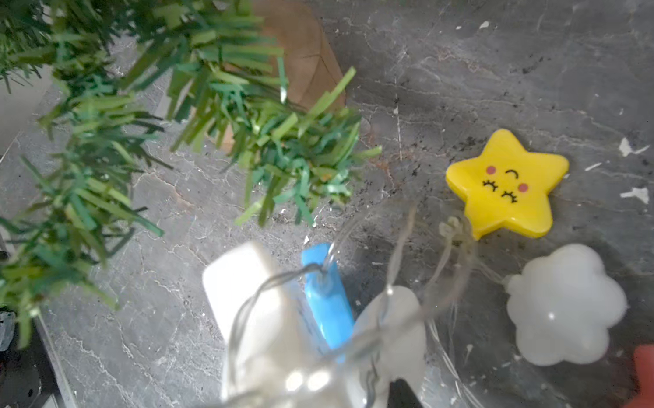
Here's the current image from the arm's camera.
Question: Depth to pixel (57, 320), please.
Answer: About 28.7 cm.

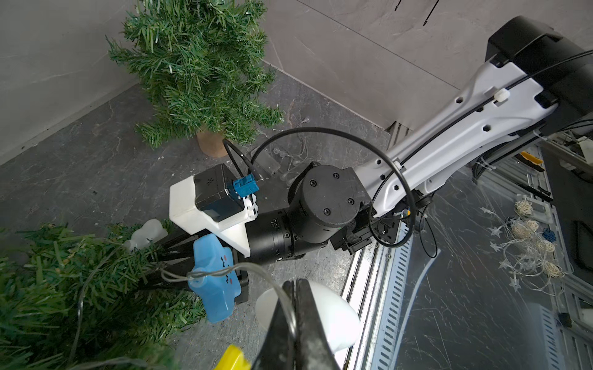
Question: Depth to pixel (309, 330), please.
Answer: About 6.8 cm.

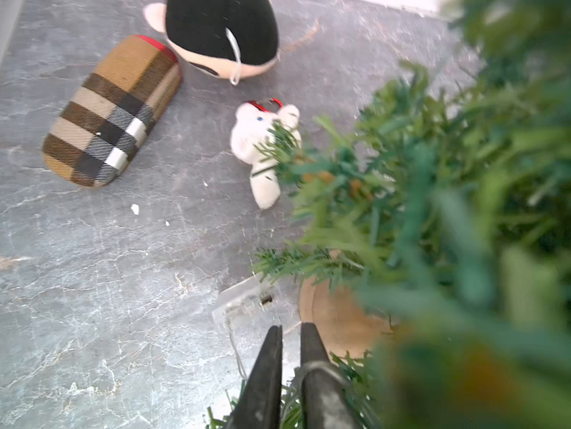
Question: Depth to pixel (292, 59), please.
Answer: About 31.2 cm.

